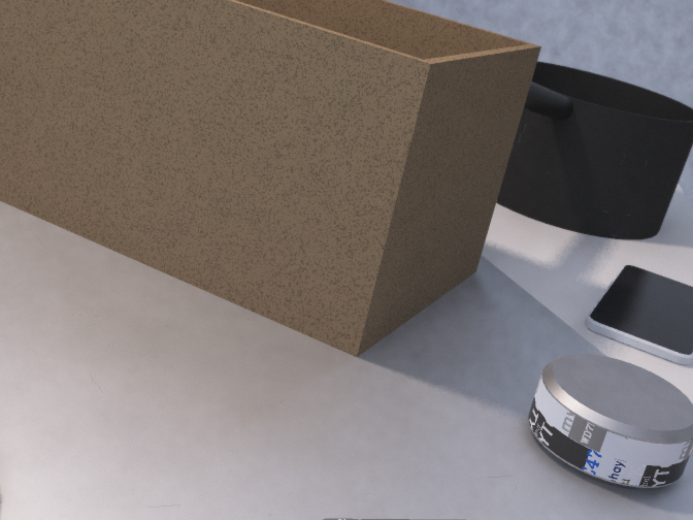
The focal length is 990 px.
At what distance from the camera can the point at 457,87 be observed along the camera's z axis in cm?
55.2

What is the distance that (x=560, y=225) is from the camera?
892mm

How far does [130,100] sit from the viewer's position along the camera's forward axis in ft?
1.948

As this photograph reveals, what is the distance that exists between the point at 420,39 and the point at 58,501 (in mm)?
435

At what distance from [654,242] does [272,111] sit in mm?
494

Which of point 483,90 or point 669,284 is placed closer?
point 483,90

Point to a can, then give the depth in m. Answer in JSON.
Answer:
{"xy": [614, 421], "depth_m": 0.483}

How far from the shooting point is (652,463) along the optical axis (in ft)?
1.593

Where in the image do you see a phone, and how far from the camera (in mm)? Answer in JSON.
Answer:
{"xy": [652, 315], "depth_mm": 712}

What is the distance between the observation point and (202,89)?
0.569 m

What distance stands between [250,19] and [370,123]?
90mm

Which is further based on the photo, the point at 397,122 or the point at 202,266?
the point at 202,266

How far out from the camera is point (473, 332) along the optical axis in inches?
24.87

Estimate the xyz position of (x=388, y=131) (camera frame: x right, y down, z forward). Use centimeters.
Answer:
(2.2, -6.7, 52.2)

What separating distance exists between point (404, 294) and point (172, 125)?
6.69 inches

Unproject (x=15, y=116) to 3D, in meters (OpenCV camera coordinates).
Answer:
(-0.210, -0.091, 0.638)

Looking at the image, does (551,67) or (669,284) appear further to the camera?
(551,67)

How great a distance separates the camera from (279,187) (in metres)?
0.561

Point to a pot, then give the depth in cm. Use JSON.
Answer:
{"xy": [597, 154], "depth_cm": 86.4}

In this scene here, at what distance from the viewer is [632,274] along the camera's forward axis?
788 millimetres
